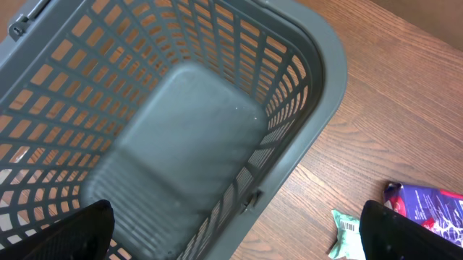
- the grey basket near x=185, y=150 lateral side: Left
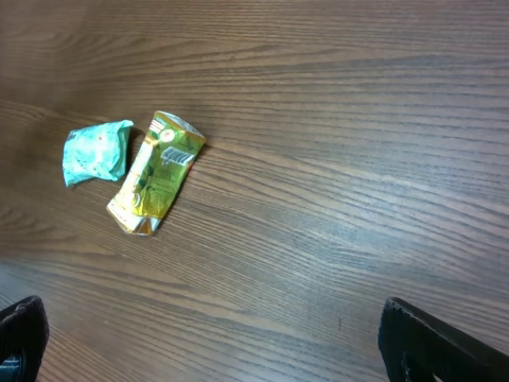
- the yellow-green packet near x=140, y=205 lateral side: Left
